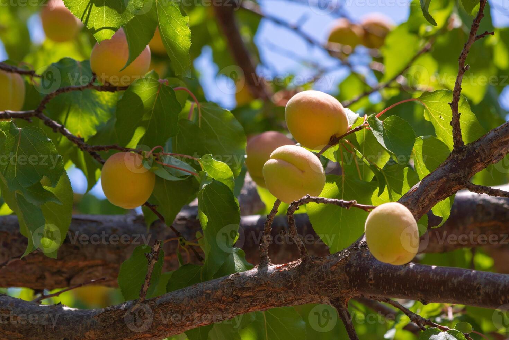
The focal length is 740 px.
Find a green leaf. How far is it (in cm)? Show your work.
Position in the image: (217, 222)
Endpoints: (214, 276), (218, 181)
Apparent span = √((218 − 214)² + (276 − 181)²) = 95 px
True span ≈ 7.4 cm
Distance from the camera = focal length × true span ÷ apparent span = 740 × 7.4 ÷ 95 = 57.6 cm
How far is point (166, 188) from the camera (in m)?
0.629
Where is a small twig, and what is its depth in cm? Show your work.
Position in the image: (316, 200)
Endpoints: (288, 226), (374, 206)
Apparent span = √((374 − 288)² + (226 − 206)²) = 88 px
True span ≈ 6.0 cm
Distance from the camera = focal length × true span ÷ apparent span = 740 × 6.0 ÷ 88 = 50.5 cm
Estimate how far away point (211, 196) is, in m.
0.582
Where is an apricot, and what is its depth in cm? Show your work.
Position in the image: (392, 234)
Endpoints: (384, 203), (400, 264)
Apparent span = √((400 − 384)² + (264 − 203)²) = 63 px
True span ≈ 3.9 cm
Distance from the camera = focal length × true span ÷ apparent span = 740 × 3.9 ÷ 63 = 45.8 cm
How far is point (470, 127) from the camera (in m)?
0.576
